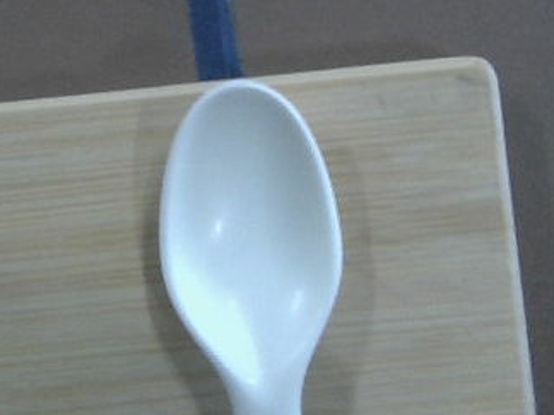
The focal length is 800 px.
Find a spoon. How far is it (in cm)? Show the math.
Position in the image: (250, 224)
Opposite edges: (168, 291), (337, 291)
Apparent size = 337 − 168 = 169 px
Real size ≈ 3.1 cm
Depth = focal length × real size ÷ apparent size = 800 × 3.1 ÷ 169 = 14.7 cm
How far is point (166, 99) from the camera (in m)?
0.156
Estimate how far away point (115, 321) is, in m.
0.153
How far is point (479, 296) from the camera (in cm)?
15.4
